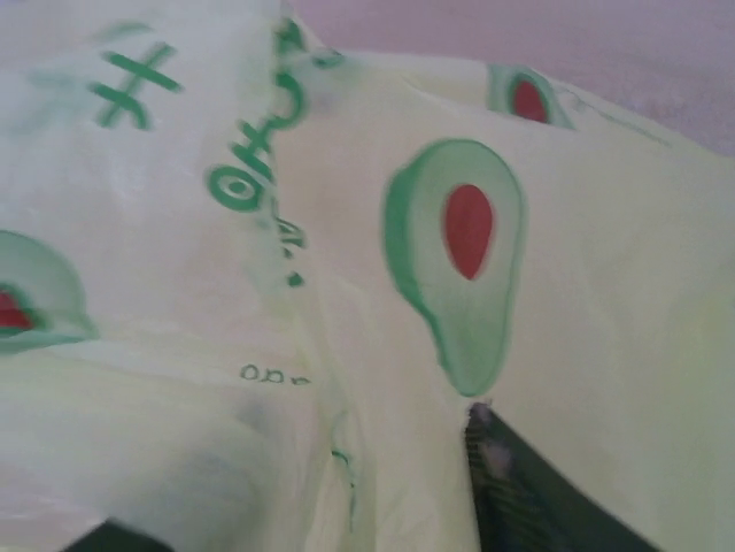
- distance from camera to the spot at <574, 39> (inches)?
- about 11.3 in
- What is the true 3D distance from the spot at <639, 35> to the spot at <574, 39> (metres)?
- about 0.036 m
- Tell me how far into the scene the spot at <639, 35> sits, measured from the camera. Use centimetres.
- about 27.3 cm
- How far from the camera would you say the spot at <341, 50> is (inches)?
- about 14.0 in
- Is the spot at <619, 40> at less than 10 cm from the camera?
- no
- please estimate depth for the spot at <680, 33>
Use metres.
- about 0.264 m
